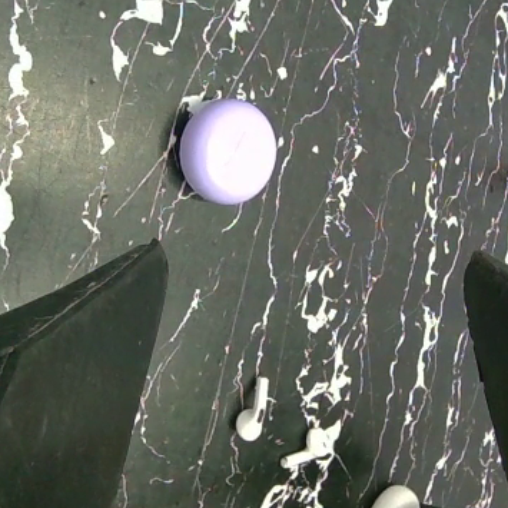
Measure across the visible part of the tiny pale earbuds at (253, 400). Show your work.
True size ≈ 3.3 cm
Edge pixels: (245, 439), (259, 376)
Size in the image = √((259 − 245)² + (439 − 376)²) = 65 px
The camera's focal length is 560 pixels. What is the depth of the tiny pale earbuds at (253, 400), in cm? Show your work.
Depth = focal length × true size / size in the image = 560 × 3.3 / 65 = 28.4 cm
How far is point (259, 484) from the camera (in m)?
0.319
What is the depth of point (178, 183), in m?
0.259
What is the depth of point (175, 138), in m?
0.255
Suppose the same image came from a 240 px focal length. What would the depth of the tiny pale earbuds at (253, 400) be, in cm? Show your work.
Depth = focal length × true size / size in the image = 240 × 3.3 / 65 = 12.2 cm
